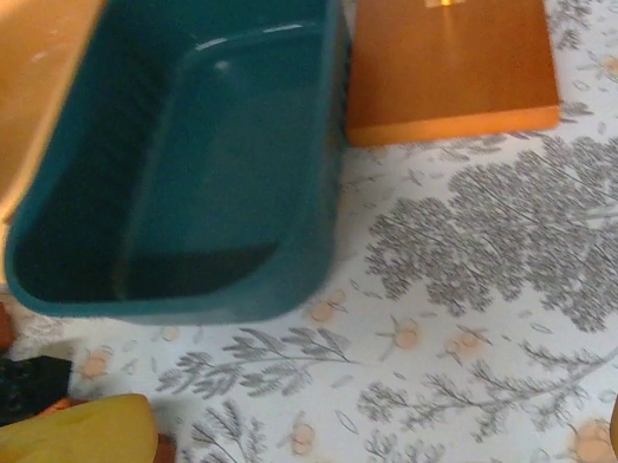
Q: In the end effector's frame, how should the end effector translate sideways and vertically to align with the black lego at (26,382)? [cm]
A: 18.8 cm left, 10.0 cm down
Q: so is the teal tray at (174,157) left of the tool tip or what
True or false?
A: true
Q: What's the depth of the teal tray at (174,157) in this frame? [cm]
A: 30.9 cm
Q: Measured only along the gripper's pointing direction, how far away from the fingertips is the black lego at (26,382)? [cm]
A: 12.0 cm
